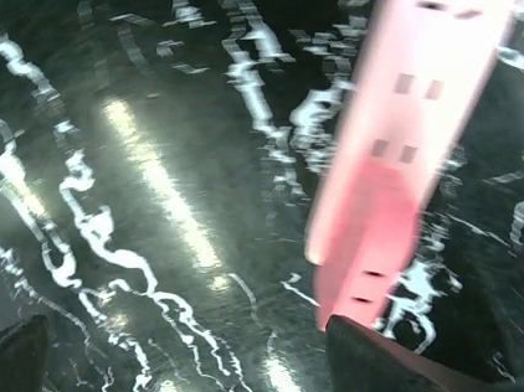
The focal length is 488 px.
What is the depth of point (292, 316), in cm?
30.3
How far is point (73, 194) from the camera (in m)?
0.285
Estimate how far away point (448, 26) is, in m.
0.182
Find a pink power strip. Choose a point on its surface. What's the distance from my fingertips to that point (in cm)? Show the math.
Where the fingertips would meet: at (185, 326), depth ≈ 14.9 cm
Pink power strip: at (422, 122), depth ≈ 20.2 cm
Forward = object depth - fingertip depth = 20.2 - 14.9 = 5.3 cm
Right of the fingertips ≈ 9.9 cm
Down from the fingertips ≈ -7.9 cm
Distance = √(forward² + right² + down²) = √(5.3² + 9.9² + (-7.9)²) = 13.7 cm
